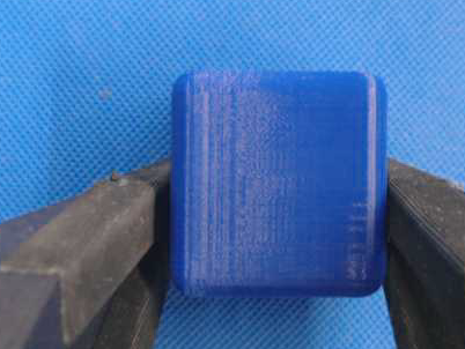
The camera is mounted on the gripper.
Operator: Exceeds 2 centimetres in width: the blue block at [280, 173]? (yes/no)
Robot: Yes
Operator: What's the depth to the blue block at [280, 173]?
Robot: Maybe 0.130 metres.
